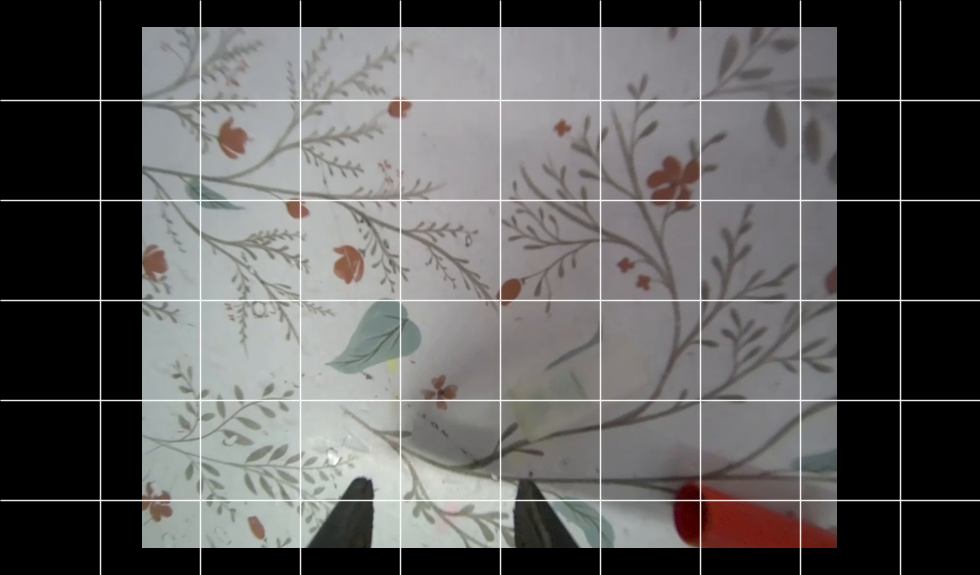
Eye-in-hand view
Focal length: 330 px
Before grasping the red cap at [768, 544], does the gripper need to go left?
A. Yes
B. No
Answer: B
